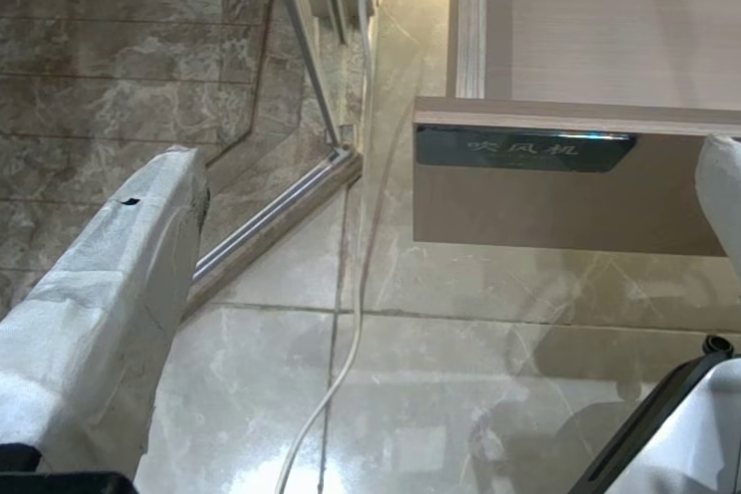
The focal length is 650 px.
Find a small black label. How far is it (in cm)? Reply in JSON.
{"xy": [477, 146], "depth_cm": 27.9}
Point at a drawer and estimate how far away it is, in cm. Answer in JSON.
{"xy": [631, 47], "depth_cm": 46.4}
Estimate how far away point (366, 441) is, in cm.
59.5
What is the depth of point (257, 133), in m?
0.673
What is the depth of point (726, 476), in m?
0.381
